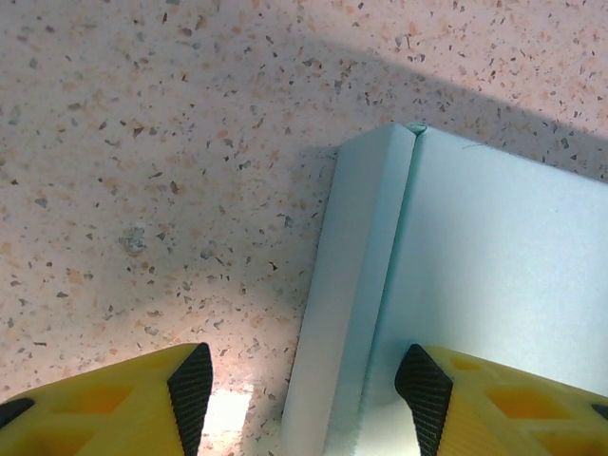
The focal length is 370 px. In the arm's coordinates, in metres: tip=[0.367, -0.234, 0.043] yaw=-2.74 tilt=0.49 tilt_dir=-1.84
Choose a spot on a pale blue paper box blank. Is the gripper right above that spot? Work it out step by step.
Pale blue paper box blank: at (459, 244)
Going straight down, the gripper lands at: (279, 321)
Gap right in the picture ≈ 0.039 m
Gap up in the picture ≈ 0.029 m
Picture right, in the arm's axes = (cos(yaw), sin(yaw)) = (cos(-2.74), sin(-2.74)) = (-0.920, -0.391)
Picture up, in the arm's axes = (-sin(yaw), cos(yaw)) = (0.391, -0.920)
Move = gap right * picture right + gap up * picture up = 0.039 * (-0.920, -0.391) + 0.029 * (0.391, -0.920) = (-0.025, -0.042) m
Target = tip + move = (0.367, -0.234) + (-0.025, -0.042) = (0.342, -0.276) m
Distance to move = sqrt((-0.025)^2 + (-0.042)^2) = 0.049 m
Lined up (within 0.02 m)? 0.049 >= 0.02, so no
